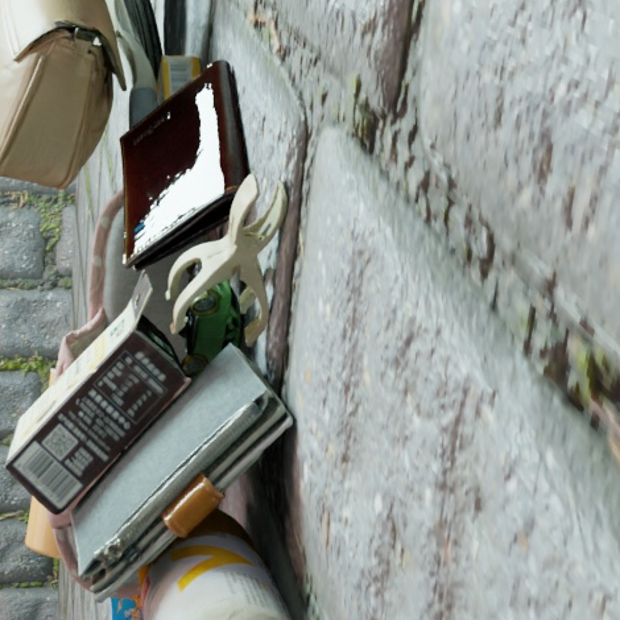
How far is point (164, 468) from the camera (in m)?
0.60
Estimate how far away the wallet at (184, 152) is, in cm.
76.3
